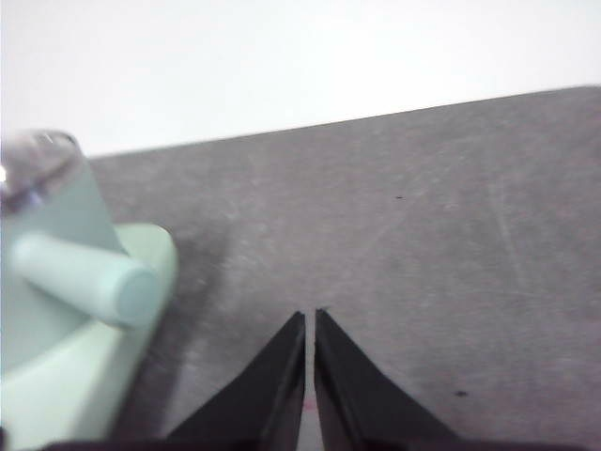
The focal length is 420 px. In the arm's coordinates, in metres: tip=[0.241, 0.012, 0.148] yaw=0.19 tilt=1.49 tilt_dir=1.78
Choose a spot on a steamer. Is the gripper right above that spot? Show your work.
Steamer: at (47, 226)
Where the gripper would land: below the image
Gap right in the image ~ -0.147 m
Gap up in the image ~ 0.112 m
Image right, in the arm's axes = (cos(yaw), sin(yaw)) = (cos(0.19), sin(0.19)) = (0.982, 0.189)
Image up, in the arm's axes = (-sin(yaw), cos(yaw)) = (-0.189, 0.982)
Move = gap right * image right + gap up * image up = -0.147 * (0.982, 0.189) + 0.112 * (-0.189, 0.982) = (-0.166, 0.082) m
New position = tip + move = (0.241, 0.012) + (-0.166, 0.082) = (0.075, 0.094) m
Distance to move = sqrt((-0.166)**2 + 0.082**2) = 0.185 m
Lined up (within 0.02 m)? 0.185 >= 0.02, so no
